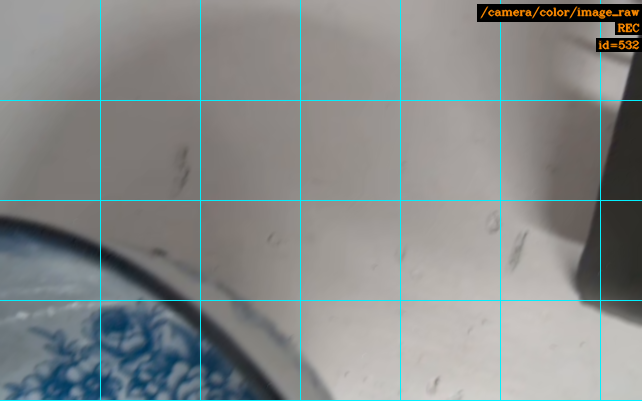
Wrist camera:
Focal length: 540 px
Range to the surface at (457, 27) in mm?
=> 156
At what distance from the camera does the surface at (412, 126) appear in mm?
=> 156
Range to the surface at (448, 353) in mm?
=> 156
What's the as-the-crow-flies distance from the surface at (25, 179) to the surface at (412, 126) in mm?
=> 106
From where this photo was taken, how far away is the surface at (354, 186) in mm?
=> 155
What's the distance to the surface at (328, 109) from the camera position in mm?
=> 155
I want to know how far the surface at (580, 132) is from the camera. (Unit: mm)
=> 158
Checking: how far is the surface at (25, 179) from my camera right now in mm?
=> 153
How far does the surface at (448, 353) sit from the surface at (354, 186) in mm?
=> 54
